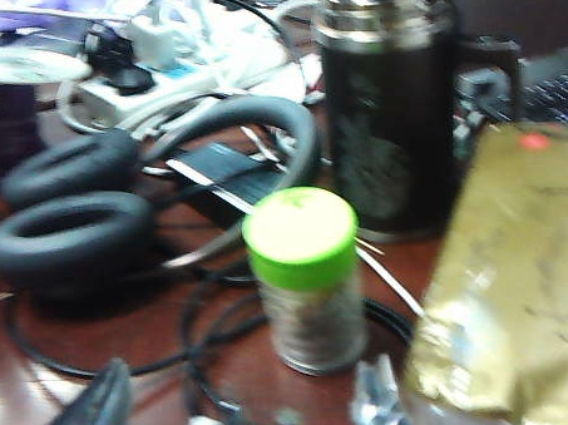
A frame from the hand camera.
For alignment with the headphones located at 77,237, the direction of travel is left.
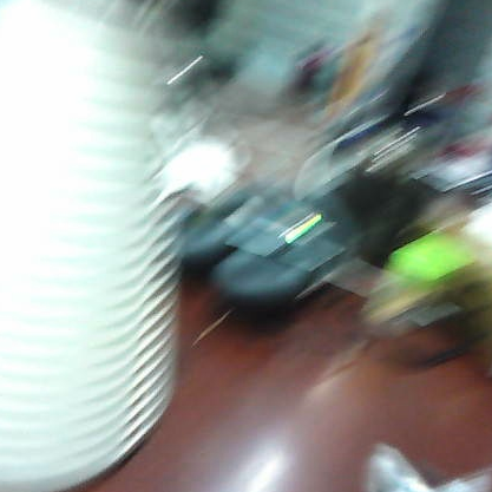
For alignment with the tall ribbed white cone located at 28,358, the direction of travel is left.
